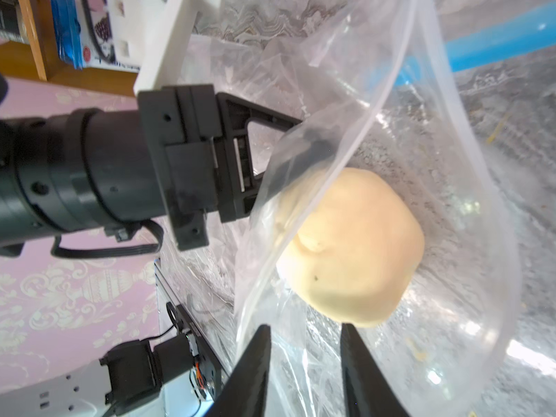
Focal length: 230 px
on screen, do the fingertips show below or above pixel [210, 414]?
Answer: Above
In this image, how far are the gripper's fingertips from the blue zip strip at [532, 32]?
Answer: Around 5.9 in
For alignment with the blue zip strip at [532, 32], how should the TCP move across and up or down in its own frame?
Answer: Right by 3.6 in / up by 4.1 in
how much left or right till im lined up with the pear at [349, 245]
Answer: Right by 0.8 in
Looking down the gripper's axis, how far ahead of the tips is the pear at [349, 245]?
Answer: Around 1.1 in
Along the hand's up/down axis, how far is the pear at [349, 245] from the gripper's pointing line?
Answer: Up by 0.9 in
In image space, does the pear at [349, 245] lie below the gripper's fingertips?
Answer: No
